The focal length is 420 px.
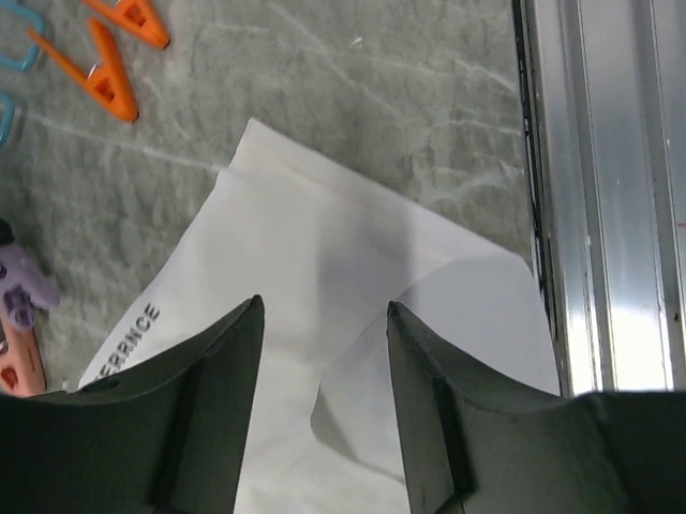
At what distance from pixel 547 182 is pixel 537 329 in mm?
68

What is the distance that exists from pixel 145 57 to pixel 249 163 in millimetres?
88

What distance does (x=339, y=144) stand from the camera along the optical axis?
0.211 meters

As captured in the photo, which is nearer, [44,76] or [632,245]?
[632,245]

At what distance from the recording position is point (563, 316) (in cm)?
19.1

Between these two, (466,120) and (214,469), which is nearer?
(214,469)

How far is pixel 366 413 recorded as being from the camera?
0.674ft

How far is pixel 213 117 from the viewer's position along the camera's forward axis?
22.3 centimetres

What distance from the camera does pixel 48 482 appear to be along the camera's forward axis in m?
0.048

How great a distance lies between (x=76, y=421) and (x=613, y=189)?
0.214 metres

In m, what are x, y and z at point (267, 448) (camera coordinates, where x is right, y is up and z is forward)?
(-0.038, -0.096, 0.213)

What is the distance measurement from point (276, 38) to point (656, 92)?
0.183 m

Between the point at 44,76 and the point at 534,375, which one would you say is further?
the point at 44,76

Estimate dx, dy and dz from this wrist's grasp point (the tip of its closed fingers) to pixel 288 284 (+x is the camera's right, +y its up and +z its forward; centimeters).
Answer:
(-2.1, 0.5, 6.5)

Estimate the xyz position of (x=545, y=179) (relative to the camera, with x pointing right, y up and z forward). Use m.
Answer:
(0.094, 0.037, 0.193)

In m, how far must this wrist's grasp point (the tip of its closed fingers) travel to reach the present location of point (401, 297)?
0.065

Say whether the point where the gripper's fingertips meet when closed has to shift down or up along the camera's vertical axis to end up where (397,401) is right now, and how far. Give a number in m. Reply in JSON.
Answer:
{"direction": "down", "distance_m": 0.026}

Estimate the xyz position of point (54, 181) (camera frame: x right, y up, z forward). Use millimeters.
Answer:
(-166, 45, 240)

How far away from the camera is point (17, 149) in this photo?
9.65 inches

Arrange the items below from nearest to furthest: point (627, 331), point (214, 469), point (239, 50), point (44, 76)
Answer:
point (214, 469)
point (627, 331)
point (239, 50)
point (44, 76)

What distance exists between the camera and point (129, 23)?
0.724 ft

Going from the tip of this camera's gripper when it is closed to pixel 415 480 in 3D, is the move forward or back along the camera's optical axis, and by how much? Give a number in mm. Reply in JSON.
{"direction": "back", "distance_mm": 53}

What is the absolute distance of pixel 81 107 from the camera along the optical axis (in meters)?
0.238

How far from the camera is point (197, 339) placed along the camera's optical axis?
0.341ft

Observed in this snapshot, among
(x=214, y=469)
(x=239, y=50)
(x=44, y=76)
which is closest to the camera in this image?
(x=214, y=469)

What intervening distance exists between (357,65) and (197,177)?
10.1 cm
